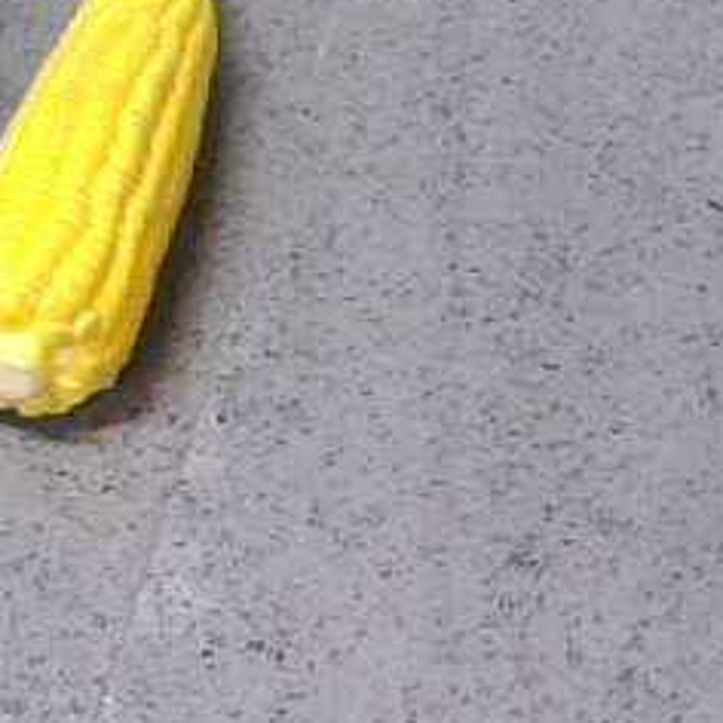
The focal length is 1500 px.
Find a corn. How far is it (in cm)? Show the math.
Pixel: (44, 283)
Endpoints: (0, 144), (178, 203)
Span in the image = √((178 − 0)² + (203 − 144)²) = 188 px
Actual span ≈ 4.6 cm
Depth = focal length × actual span / span in the image = 1500 × 4.6 / 188 = 36.7 cm
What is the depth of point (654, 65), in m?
0.459
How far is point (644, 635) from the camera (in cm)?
32.8
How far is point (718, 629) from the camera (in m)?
0.328
